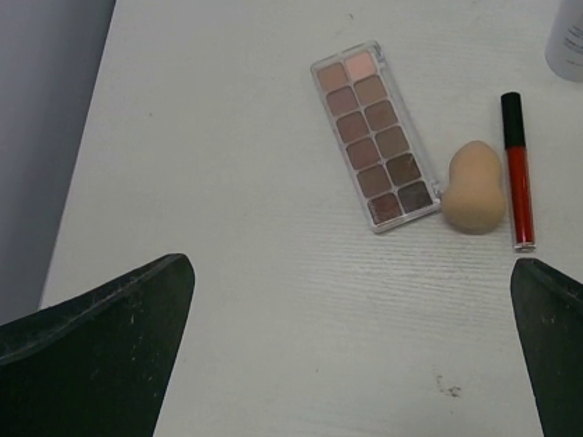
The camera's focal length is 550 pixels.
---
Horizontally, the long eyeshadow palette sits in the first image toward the right.
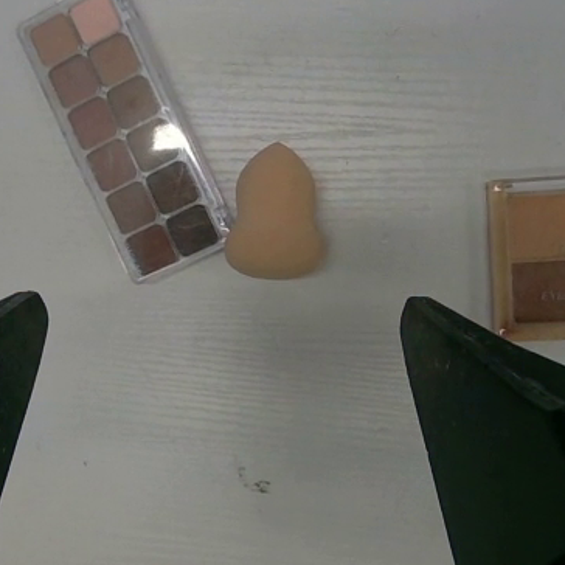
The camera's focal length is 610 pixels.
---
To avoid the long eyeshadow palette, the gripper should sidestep right.
